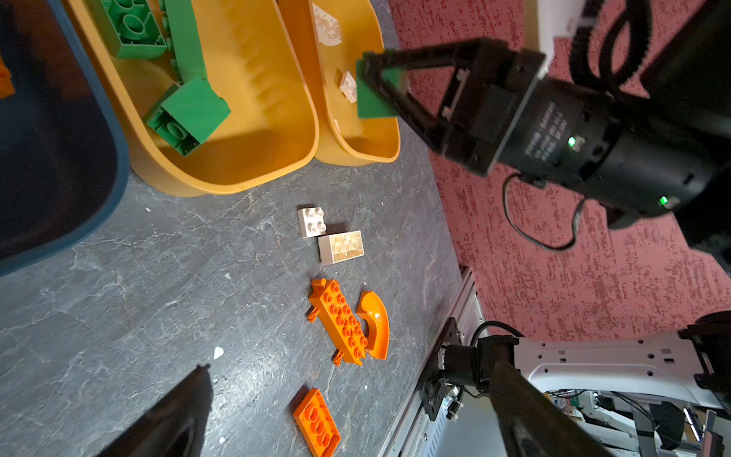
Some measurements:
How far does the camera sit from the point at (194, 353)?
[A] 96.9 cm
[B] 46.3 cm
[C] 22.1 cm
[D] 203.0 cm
[C]

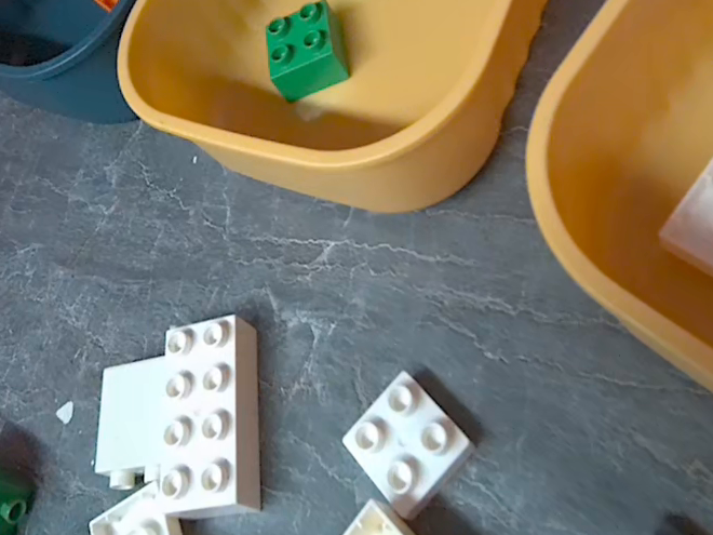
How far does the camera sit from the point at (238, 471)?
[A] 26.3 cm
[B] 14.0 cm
[A]

